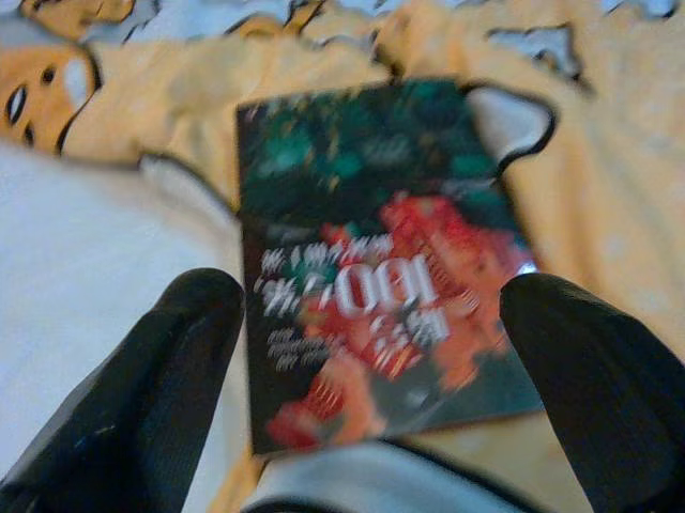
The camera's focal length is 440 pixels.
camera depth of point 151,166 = 26 centimeters
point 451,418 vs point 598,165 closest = point 451,418
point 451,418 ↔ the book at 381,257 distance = 8 centimeters
